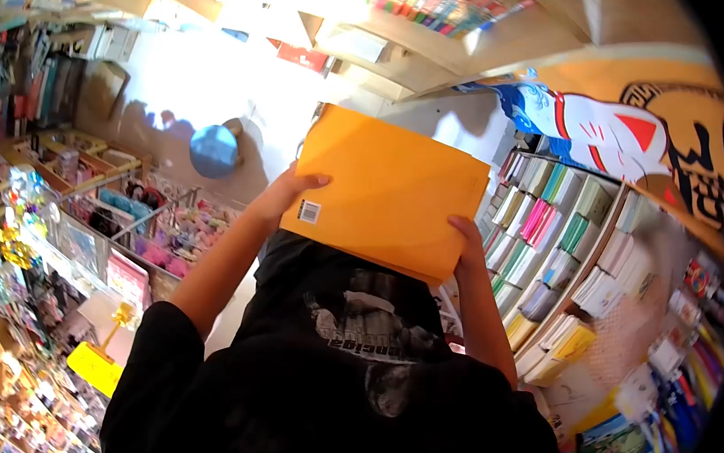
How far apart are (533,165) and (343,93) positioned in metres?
1.06

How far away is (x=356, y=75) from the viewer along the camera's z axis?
1.19 meters

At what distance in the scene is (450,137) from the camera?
138.3 centimetres

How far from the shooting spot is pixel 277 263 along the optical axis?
52.5cm

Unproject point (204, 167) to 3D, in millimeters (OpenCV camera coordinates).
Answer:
(-793, -310, 1210)

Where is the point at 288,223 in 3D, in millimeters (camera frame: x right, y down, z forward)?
(-115, -5, 419)

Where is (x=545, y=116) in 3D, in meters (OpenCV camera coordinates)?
(0.620, -0.361, 0.709)

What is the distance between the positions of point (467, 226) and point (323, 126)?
0.27 metres

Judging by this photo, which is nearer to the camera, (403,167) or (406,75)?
(403,167)

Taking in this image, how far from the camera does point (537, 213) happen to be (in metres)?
1.08

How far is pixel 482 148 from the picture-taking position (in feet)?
4.66

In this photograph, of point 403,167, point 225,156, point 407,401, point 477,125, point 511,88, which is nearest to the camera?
point 407,401

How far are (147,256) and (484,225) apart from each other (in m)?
1.77

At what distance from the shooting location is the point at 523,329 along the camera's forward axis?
0.94m

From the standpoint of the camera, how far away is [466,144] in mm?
1395

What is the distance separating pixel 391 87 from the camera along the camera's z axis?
1191mm

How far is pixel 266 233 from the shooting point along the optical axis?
413 mm

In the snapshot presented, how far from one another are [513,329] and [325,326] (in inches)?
40.57

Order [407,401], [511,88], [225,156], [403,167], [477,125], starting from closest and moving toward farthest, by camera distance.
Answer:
1. [407,401]
2. [403,167]
3. [511,88]
4. [225,156]
5. [477,125]

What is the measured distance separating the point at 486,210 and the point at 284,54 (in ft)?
4.63

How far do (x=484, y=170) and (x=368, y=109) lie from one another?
105.4 centimetres

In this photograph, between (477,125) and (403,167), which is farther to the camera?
(477,125)
